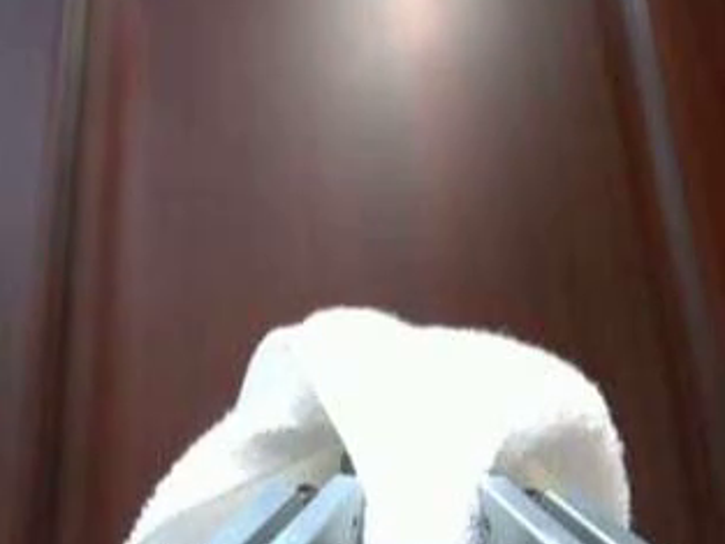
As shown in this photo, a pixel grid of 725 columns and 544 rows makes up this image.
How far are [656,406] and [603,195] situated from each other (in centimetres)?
11.7

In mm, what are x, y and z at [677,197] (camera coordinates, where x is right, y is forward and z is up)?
(232, 552, 42)

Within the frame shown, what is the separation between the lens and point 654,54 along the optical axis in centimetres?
59.1

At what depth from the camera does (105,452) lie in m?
0.407

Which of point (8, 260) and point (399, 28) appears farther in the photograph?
point (399, 28)

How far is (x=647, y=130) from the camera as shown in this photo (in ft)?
1.857

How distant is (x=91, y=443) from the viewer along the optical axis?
0.406 metres

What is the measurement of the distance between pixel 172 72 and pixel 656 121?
1.171ft

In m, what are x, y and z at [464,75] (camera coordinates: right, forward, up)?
(0.074, 0.542, 0.108)

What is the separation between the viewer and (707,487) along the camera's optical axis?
0.487 meters

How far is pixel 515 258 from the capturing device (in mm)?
506

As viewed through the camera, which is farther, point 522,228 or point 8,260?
point 522,228

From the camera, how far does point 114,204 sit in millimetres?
450

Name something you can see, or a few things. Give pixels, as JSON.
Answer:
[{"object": "fabric", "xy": [420, 397]}]

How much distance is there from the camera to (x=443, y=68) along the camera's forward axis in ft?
1.773

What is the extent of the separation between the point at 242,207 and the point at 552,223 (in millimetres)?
212
